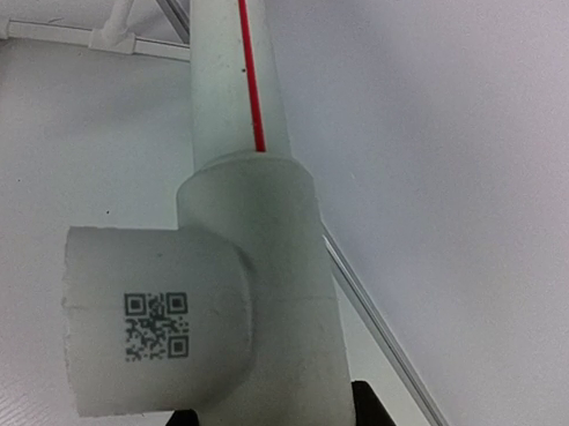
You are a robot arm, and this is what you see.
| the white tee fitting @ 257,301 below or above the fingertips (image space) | above |
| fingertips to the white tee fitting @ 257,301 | 1.6 in |
